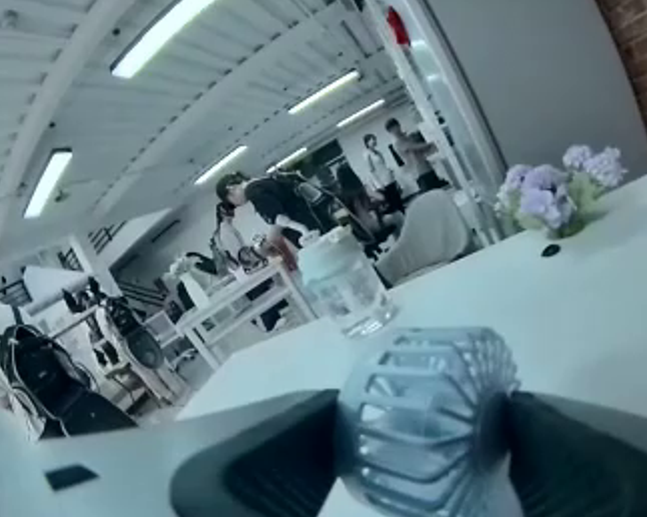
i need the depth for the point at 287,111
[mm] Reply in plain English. Maybe 4657 mm.
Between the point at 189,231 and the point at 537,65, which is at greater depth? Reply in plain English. The point at 189,231, it's more distant.
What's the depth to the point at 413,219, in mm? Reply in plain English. 1177 mm from the camera.
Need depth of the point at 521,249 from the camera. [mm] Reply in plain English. The depth is 372 mm.
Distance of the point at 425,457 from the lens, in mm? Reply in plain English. The depth is 73 mm.
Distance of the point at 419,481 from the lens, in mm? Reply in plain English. Looks like 73 mm.
